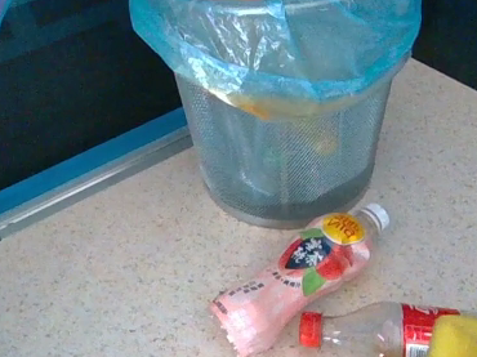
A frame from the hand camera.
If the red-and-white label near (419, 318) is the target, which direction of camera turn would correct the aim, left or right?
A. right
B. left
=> A
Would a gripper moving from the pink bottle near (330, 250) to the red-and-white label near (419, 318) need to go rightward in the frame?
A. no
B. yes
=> B
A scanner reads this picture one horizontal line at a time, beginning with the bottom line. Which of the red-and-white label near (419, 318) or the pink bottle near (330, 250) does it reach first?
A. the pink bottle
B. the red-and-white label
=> B
